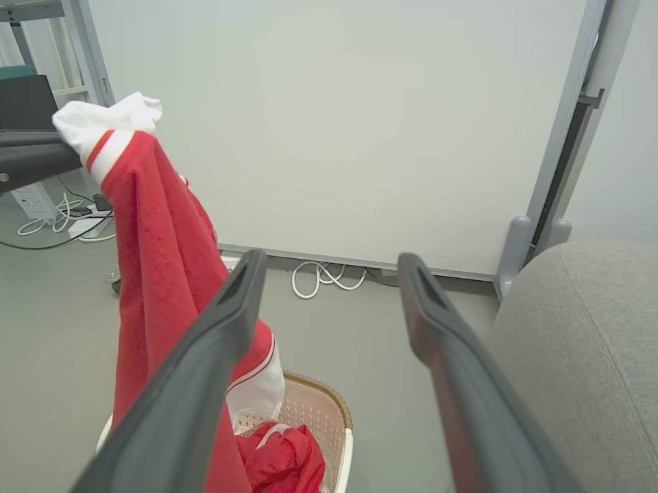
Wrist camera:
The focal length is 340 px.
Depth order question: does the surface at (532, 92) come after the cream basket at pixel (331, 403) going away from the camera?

Yep

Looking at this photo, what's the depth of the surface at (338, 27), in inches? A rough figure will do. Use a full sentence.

From the viewpoint of this photo, the surface at (338, 27) is 24 inches away.

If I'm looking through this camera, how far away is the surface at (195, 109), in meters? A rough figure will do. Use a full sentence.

Seen from the camera, the surface at (195, 109) lies at a depth of 0.75 meters.

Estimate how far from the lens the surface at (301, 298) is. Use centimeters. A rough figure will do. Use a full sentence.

The surface at (301, 298) appears at a camera distance of 85 centimeters.

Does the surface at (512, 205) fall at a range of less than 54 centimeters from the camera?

Nope

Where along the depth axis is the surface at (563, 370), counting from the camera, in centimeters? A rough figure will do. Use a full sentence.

The surface at (563, 370) sits 31 centimeters from the camera.

